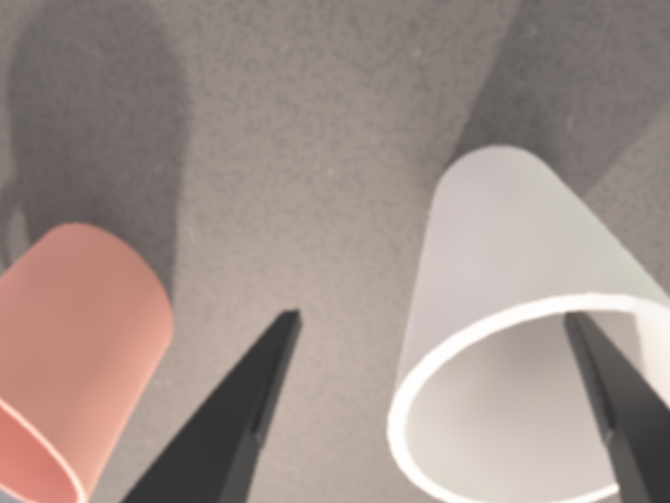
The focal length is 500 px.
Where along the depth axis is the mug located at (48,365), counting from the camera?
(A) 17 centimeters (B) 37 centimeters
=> A
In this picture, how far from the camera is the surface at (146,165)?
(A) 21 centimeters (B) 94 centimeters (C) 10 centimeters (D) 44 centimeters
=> A
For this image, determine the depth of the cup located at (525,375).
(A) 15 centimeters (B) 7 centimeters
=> A
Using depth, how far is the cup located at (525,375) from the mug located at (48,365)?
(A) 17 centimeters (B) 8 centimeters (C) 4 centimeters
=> A
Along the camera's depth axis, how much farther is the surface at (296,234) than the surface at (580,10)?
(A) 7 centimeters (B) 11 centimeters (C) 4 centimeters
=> A
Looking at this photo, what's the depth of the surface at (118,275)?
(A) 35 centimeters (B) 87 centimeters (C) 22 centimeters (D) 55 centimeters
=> C
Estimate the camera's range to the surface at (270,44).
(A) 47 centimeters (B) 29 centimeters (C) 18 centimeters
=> C
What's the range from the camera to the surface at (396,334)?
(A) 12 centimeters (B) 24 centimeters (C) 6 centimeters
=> B
